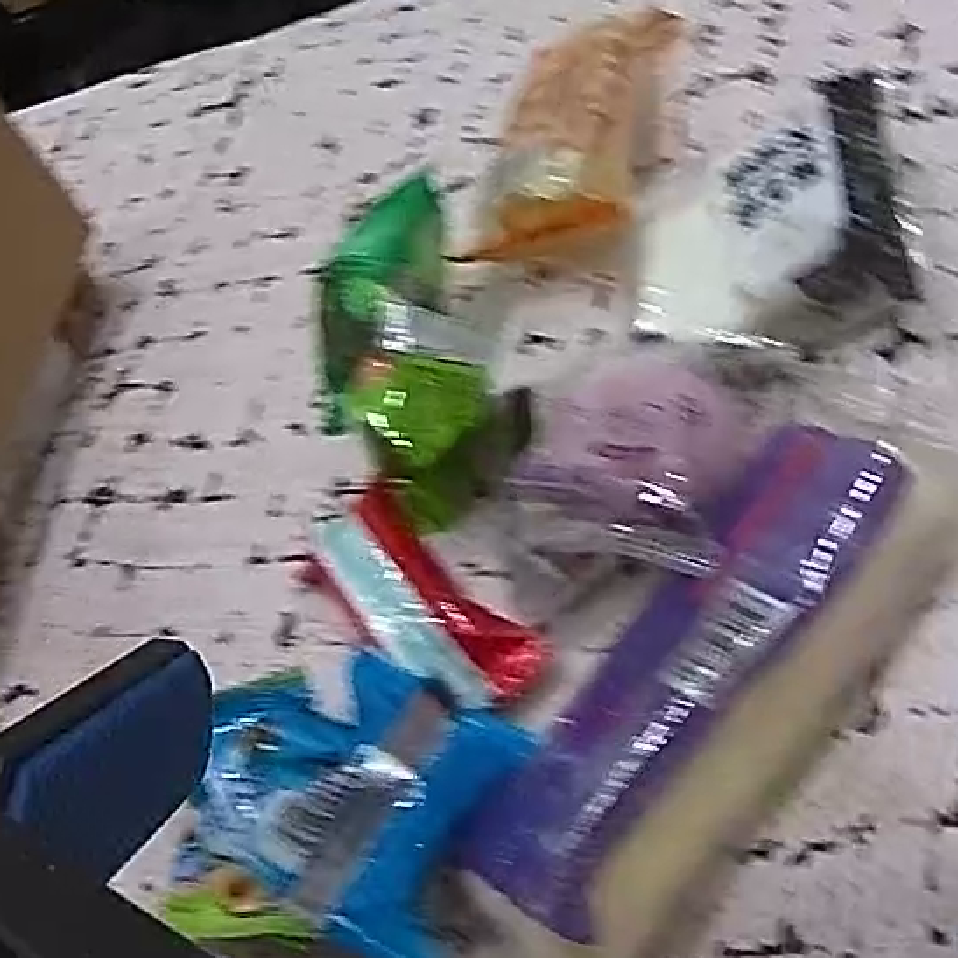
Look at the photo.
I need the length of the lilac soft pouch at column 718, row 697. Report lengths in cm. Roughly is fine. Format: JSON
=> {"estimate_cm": 11}
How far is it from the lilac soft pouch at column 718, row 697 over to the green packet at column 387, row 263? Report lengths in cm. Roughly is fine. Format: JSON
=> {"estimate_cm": 14}
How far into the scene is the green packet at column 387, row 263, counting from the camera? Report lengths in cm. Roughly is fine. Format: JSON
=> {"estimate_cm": 30}
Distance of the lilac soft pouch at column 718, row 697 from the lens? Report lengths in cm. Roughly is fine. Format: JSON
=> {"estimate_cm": 21}
